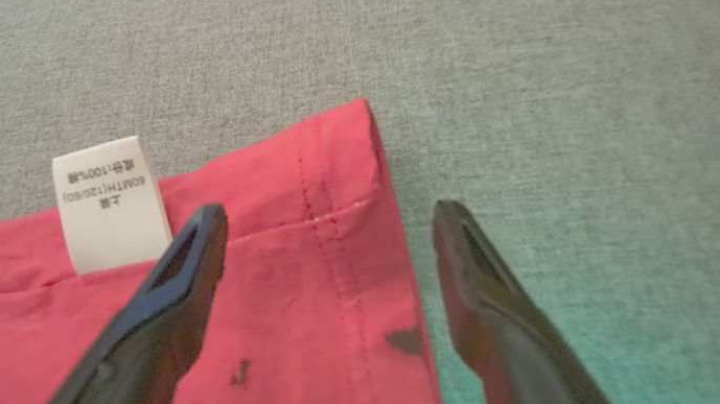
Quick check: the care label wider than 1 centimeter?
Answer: yes
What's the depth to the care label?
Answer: around 14.4 centimeters
